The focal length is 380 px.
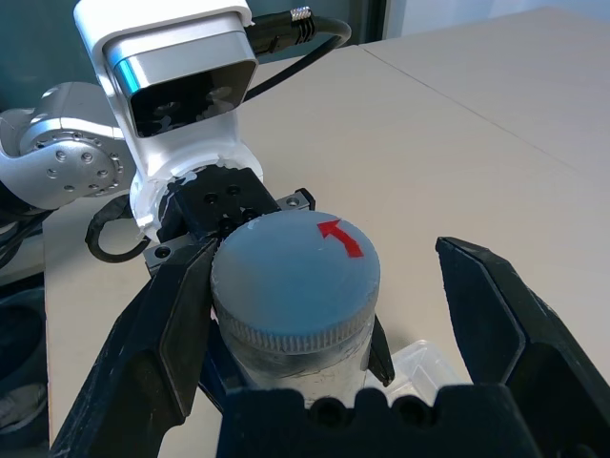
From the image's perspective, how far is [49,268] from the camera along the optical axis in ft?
1.184

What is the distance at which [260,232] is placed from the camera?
0.410 ft

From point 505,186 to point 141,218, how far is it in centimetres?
42.4

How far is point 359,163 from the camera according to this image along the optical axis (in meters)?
0.491

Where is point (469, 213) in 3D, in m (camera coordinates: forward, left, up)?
(0.416, -0.189, 0.017)

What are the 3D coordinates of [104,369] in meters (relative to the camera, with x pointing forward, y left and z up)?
(0.069, 0.036, -0.026)

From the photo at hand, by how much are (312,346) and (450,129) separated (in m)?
0.531

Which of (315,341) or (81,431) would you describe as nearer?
(81,431)

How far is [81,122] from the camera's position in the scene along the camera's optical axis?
190mm

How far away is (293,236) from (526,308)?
0.068m

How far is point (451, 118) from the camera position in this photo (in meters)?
0.577

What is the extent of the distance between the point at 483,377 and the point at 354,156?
1.418 feet

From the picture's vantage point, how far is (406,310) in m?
0.329

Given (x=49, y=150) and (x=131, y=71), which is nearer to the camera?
(x=131, y=71)

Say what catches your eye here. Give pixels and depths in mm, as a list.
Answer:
- cap (296,272): 112 mm

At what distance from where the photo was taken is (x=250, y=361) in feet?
0.361

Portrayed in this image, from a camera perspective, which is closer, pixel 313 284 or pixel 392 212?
pixel 313 284

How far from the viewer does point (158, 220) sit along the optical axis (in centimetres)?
17.4
